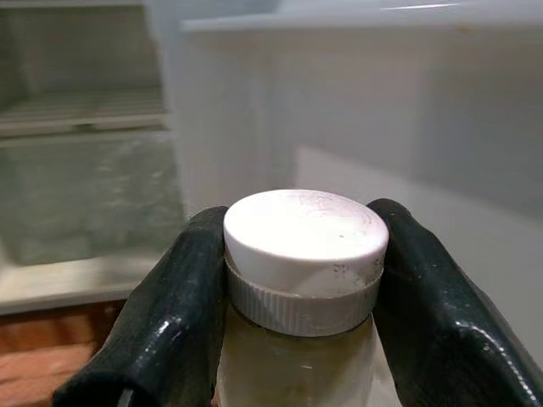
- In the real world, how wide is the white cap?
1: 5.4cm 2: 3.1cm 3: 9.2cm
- 2
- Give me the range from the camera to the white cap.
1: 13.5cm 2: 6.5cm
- 2
